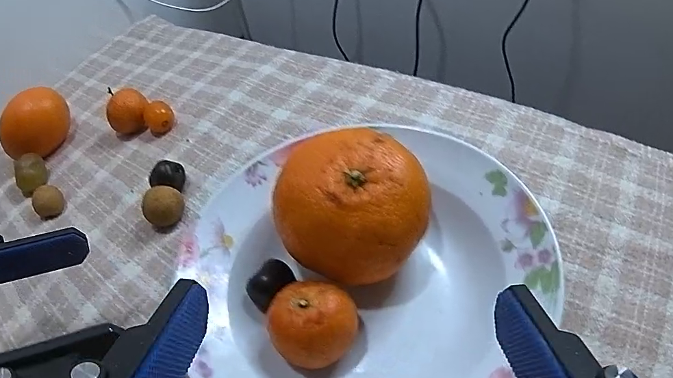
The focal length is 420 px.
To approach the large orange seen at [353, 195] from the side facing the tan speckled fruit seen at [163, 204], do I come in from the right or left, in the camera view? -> left
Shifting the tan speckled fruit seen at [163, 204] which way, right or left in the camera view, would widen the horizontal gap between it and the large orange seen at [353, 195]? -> left
